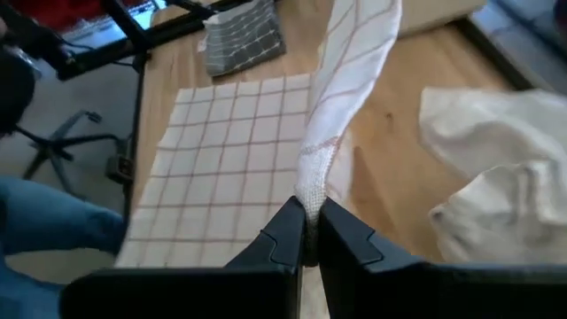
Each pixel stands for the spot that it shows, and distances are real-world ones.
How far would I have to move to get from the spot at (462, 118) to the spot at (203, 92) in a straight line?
About 52.4 cm

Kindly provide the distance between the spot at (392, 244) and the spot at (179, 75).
About 74.6 cm

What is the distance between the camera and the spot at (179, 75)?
About 71.6 cm

